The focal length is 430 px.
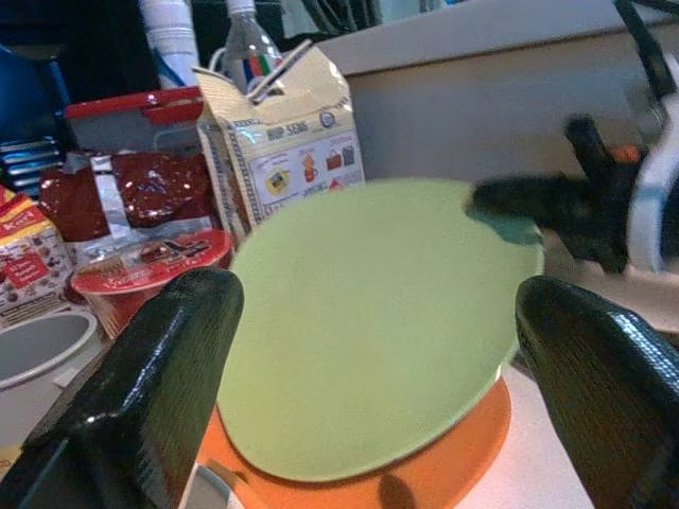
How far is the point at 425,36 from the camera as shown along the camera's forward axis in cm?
36.2

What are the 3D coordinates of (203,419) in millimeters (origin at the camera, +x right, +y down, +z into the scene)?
(-26, 30, 80)

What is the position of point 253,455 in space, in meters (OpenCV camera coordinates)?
(-0.047, 0.104, 0.222)

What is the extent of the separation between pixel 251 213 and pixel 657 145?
307 mm

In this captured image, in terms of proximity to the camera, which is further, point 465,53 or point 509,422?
point 465,53

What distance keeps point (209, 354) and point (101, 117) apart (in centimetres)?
46.8

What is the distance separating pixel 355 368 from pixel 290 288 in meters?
0.08

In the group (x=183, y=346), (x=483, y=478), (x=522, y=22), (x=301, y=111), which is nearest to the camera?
(x=183, y=346)

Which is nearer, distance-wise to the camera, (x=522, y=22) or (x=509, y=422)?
(x=509, y=422)

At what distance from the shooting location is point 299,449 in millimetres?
217

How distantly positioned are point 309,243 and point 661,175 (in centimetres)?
21.3

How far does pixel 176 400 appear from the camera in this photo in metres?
0.07

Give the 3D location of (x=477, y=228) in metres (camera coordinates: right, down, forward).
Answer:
(0.083, -0.016, 0.266)

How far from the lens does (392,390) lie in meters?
0.22

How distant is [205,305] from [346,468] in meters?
0.16

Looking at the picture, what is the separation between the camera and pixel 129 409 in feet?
0.19

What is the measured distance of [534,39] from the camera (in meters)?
0.30

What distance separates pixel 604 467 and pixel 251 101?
16.85 inches

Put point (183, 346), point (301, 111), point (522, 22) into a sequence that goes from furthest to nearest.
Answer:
point (301, 111) → point (522, 22) → point (183, 346)

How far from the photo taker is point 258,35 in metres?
0.46

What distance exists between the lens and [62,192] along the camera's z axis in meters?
0.41

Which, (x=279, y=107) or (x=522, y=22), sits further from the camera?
(x=279, y=107)

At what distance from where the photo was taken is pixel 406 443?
7.81 inches
